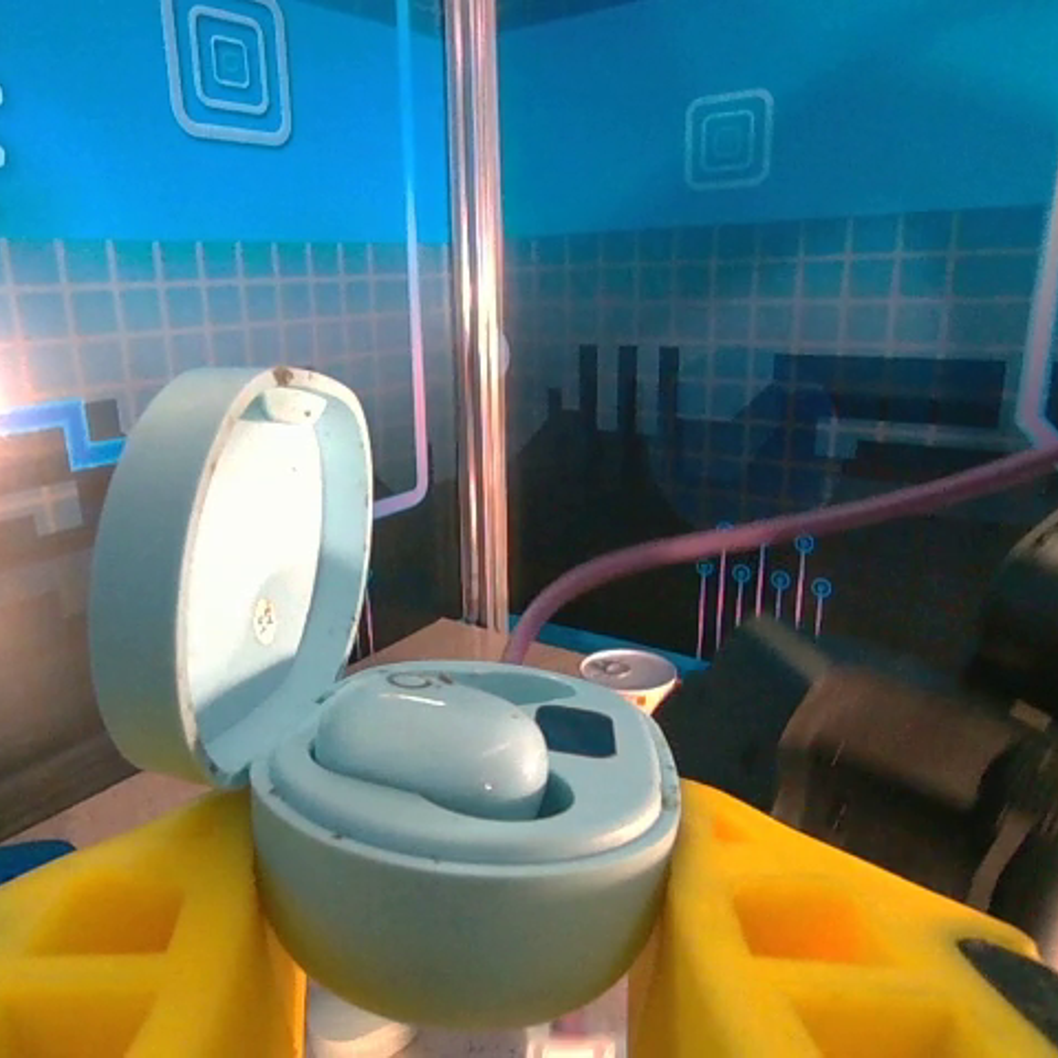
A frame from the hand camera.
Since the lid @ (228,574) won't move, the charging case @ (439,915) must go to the left in the image to meet it.
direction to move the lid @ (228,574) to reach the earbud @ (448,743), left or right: right
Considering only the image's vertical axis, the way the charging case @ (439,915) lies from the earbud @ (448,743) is down.
